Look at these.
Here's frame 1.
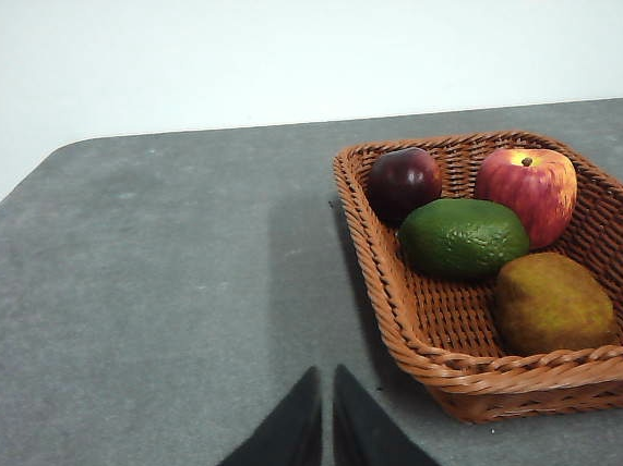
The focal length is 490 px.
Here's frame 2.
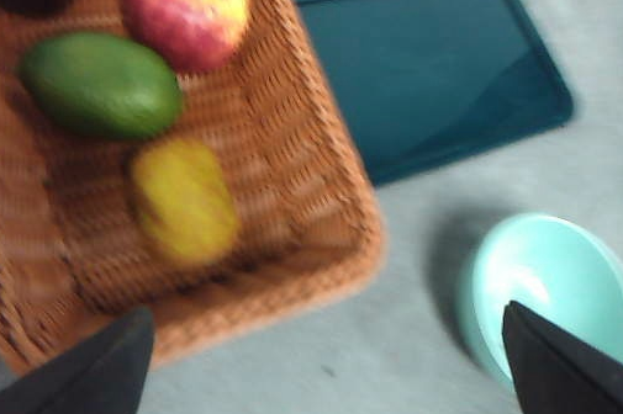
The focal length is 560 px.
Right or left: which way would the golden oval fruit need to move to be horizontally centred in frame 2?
right

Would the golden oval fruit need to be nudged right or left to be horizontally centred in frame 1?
left

